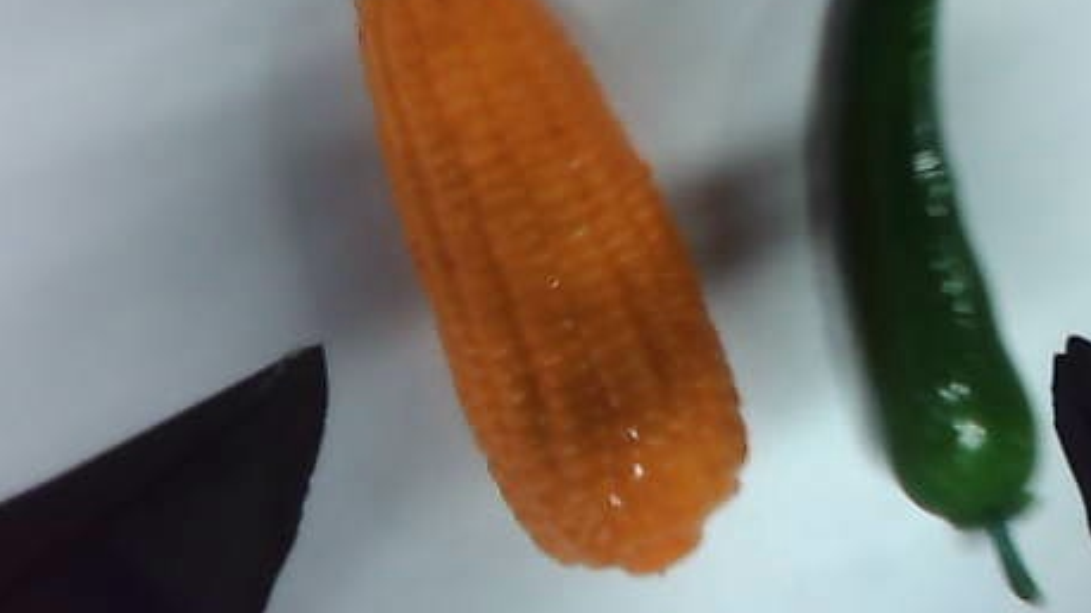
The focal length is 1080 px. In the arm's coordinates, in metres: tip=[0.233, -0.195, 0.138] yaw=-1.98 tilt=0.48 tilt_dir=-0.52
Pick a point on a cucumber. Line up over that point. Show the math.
Cucumber: at (918, 205)
Spot straight below the gripper: (677, 352)
Error right in the picture ≈ 0.051 m
Error up in the picture ≈ 0.028 m
Picture right, in the arm's axes = (cos(yaw), sin(yaw)) = (cos(-1.98), sin(-1.98)) = (-0.398, -0.917)
Picture up, in the arm's axes = (-sin(yaw), cos(yaw)) = (0.917, -0.398)
Move = error right × picture right + error up × picture up = 0.051 × (-0.398, -0.917) + 0.028 × (0.917, -0.398) = (0.005, -0.058) m
Target = tip + move = (0.233, -0.195) + (0.005, -0.058) = (0.238, -0.253) m
Length of the move = √(0.005² + (-0.058)²) = 0.058 m
Lined up before moving (within 0.02 m)? 0.058 ≥ 0.02, so no
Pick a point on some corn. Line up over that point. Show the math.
Corn: at (552, 255)
Spot straight below the gripper: (677, 352)
Error right in the picture ≈ -0.021 m
Error up in the picture ≈ 0.017 m
Picture right, in the arm's axes = (cos(yaw), sin(yaw)) = (cos(-1.98), sin(-1.98)) = (-0.398, -0.917)
Picture up, in the arm's axes = (-sin(yaw), cos(yaw)) = (0.917, -0.398)
Move = error right × picture right + error up × picture up = -0.021 × (-0.398, -0.917) + 0.017 × (0.917, -0.398) = (0.024, 0.012) m
Target = tip + move = (0.233, -0.195) + (0.024, 0.012) = (0.257, -0.183) m
Length of the move = √(0.024² + 0.012²) = 0.027 m
Lined up before moving (within 0.02 m)? 0.027 ≥ 0.02, so no
